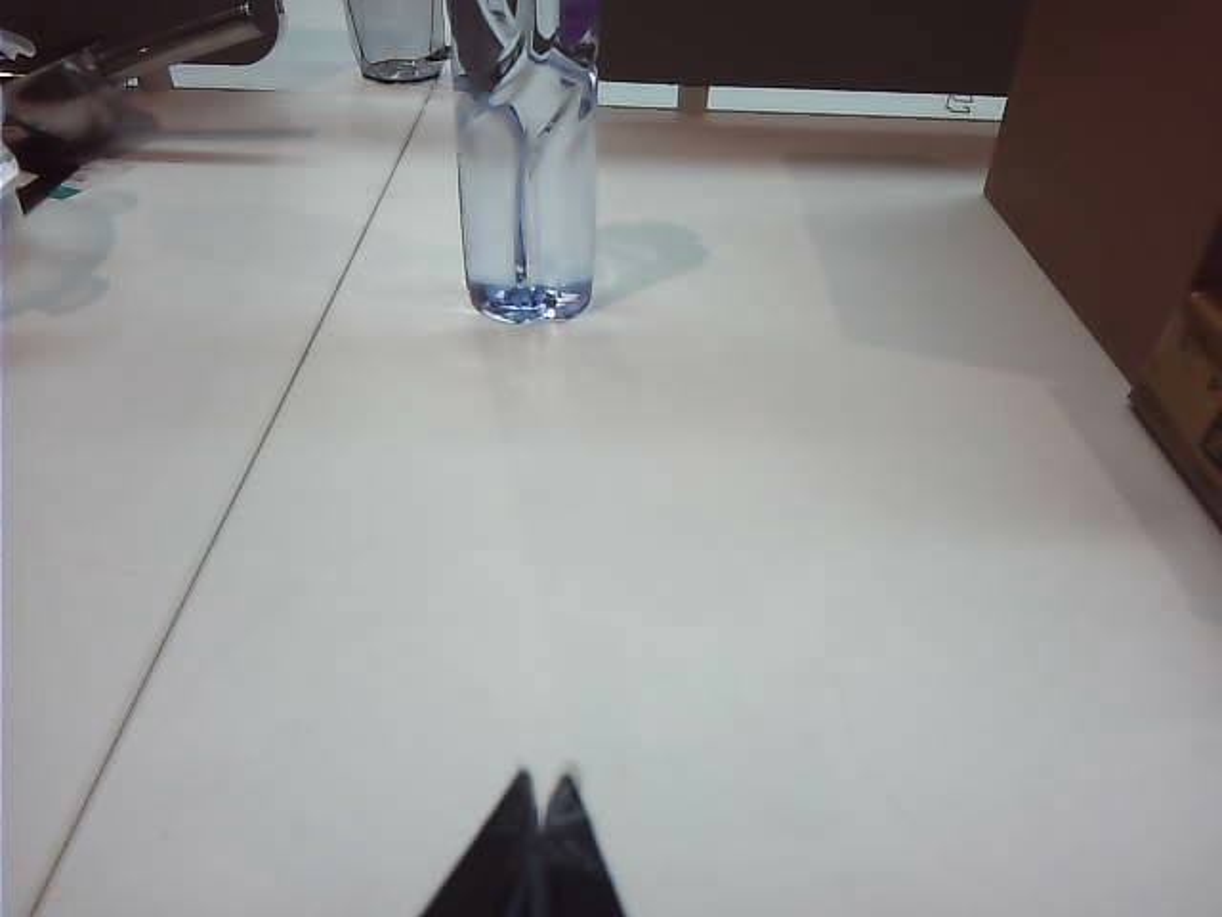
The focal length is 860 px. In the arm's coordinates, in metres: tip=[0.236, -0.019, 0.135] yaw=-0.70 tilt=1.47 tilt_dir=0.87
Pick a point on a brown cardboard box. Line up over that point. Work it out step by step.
Brown cardboard box: at (1177, 396)
Going straight down, the gripper lands: below the image
Error right in the image ~ 0.225 m
Error up in the image ~ 0.244 m
Image right, in the arm's axes = (cos(yaw), sin(yaw)) = (cos(-0.70), sin(-0.70)) = (0.765, -0.644)
Image up, in the arm's axes = (-sin(yaw), cos(yaw)) = (0.644, 0.765)
Move = error right * image right + error up * image up = 0.225 * (0.765, -0.644) + 0.244 * (0.644, 0.765) = (0.329, 0.042) m
Target = tip + move = (0.236, -0.019) + (0.329, 0.042) = (0.565, 0.023) m
Distance to move = sqrt(0.329**2 + 0.042**2) = 0.332 m
Lined up before moving (within 0.02 m)? 0.332 >= 0.02, so no
